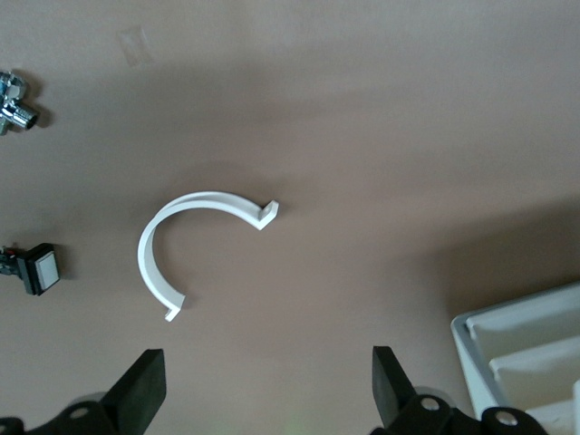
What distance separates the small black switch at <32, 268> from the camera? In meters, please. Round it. 0.37
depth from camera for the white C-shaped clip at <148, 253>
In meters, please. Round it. 0.39
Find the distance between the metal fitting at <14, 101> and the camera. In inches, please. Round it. 12
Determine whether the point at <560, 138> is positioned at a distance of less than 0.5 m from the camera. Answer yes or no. yes
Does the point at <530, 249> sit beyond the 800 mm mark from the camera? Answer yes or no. no
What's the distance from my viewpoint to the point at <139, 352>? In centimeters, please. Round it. 48
